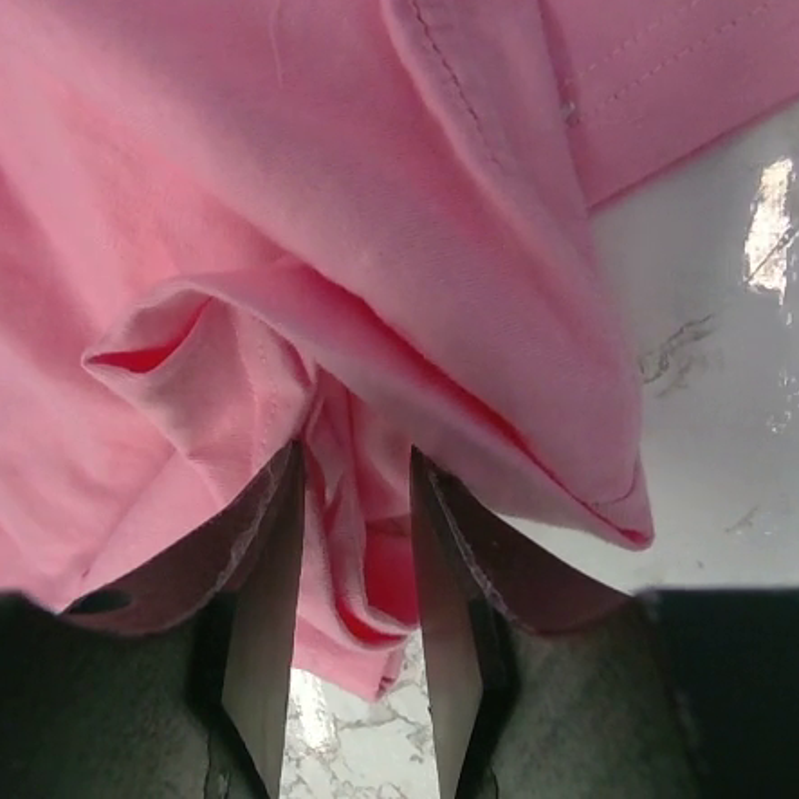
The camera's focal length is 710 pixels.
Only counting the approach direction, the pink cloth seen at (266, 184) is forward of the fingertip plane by 1.4 cm.
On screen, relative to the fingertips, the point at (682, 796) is lower.
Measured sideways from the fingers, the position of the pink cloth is 1.4 cm to the left.
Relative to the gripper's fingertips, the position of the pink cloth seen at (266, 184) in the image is higher.
